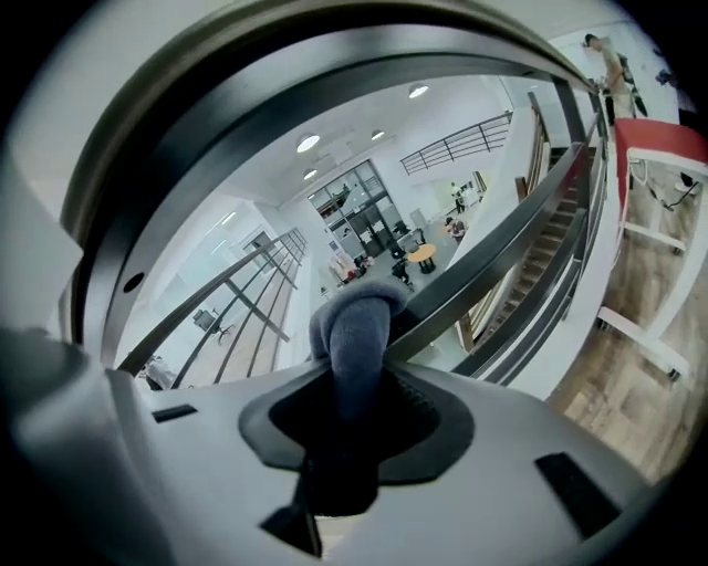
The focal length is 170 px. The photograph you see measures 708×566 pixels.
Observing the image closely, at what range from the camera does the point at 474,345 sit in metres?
2.84

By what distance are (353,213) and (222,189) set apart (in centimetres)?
611.4

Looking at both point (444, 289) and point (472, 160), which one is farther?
point (472, 160)

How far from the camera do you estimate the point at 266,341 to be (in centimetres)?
143.8

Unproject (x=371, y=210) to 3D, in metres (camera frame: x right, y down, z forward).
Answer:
(0.770, -3.327, 7.762)

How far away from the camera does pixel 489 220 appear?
2.00m

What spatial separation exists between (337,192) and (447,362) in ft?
25.32

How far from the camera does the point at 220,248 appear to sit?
4.17 m

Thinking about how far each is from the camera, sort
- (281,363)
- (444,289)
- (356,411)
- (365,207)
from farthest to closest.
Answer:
1. (365,207)
2. (281,363)
3. (444,289)
4. (356,411)

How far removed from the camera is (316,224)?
735.6 centimetres

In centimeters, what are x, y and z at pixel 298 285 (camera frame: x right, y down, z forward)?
(-104.2, 12.4, 295.6)

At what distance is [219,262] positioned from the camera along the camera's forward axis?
4.21 meters

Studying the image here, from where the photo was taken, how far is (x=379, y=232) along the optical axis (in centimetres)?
817.4

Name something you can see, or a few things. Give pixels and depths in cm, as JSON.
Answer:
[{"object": "cloth", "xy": [353, 327], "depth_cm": 10.1}]

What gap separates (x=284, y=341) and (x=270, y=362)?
0.36 meters

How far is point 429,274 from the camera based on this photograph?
18.034 feet

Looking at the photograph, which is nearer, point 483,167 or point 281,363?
point 281,363

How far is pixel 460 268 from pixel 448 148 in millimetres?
6675
